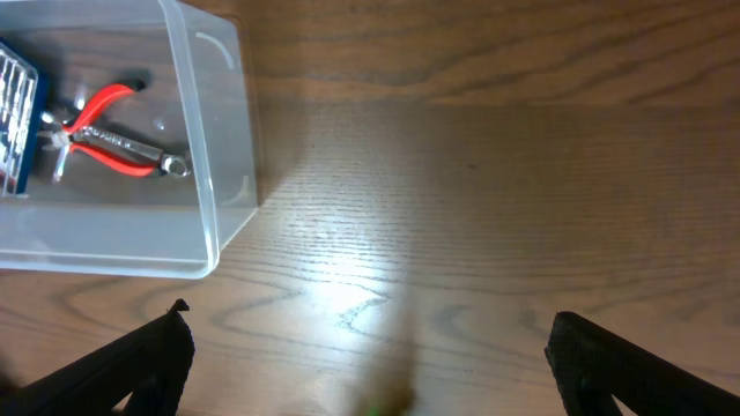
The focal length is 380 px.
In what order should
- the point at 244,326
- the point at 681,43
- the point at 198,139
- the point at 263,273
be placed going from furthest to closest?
the point at 244,326 → the point at 263,273 → the point at 681,43 → the point at 198,139

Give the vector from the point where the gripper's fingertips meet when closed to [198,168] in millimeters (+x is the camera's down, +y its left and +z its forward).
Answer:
(-59, 104, 138)

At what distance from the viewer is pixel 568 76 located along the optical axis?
0.268 meters

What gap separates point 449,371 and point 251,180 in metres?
0.267

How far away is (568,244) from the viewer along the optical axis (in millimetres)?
310

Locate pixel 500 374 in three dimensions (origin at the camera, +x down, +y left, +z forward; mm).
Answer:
(166, -131, 366)

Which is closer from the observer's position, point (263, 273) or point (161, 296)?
point (263, 273)

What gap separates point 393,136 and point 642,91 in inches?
7.08

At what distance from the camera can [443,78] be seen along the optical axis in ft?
0.924

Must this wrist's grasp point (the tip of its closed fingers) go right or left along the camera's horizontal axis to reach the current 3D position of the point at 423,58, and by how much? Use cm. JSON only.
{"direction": "right", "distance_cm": 4.3}

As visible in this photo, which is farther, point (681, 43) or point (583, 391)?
point (681, 43)

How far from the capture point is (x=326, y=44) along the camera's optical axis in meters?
0.286

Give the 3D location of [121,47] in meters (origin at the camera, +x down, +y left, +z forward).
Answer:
(-0.132, 0.204, 0.310)

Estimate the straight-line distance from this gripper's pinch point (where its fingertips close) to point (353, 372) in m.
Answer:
0.332

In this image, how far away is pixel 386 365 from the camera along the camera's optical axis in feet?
1.262

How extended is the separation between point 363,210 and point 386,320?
0.379ft

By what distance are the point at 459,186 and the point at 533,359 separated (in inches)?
7.38

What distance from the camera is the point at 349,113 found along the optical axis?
302 millimetres

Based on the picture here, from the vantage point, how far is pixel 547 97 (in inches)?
10.81

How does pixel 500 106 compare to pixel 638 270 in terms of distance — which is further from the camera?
pixel 638 270

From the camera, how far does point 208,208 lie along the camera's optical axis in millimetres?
242

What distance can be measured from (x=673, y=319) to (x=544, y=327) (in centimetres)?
10.4

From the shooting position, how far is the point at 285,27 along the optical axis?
287mm

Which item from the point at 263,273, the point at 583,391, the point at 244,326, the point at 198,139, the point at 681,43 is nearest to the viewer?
the point at 583,391

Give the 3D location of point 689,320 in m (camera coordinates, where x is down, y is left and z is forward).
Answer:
(0.097, -0.275, 0.316)

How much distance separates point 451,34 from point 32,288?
1.704 feet

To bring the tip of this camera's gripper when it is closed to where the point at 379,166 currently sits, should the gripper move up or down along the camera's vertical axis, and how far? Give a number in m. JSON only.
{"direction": "up", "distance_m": 0.068}
